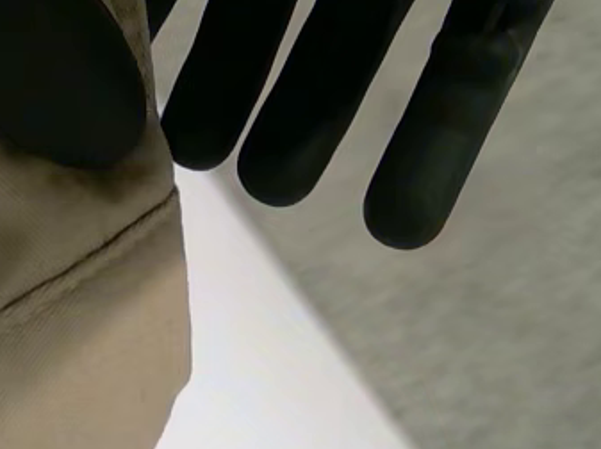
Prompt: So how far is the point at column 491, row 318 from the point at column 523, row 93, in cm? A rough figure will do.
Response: 18

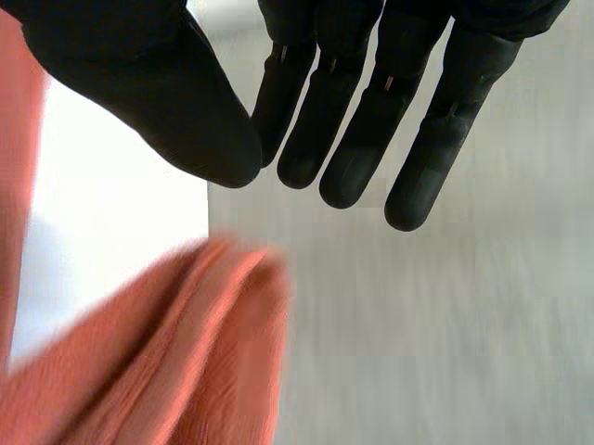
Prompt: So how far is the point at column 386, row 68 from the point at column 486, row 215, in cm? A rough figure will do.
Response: 55

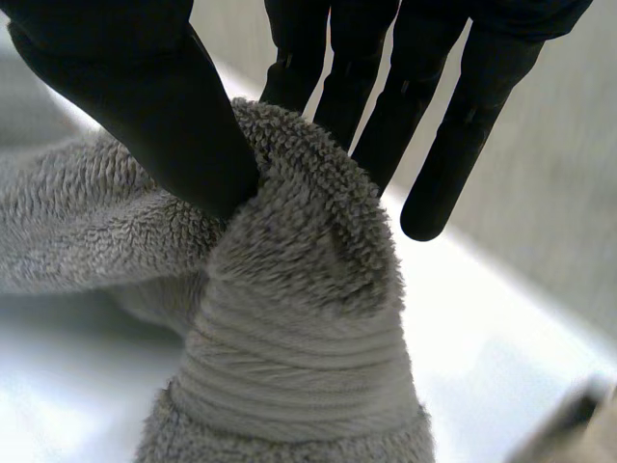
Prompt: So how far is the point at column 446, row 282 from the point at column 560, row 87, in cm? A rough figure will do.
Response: 29

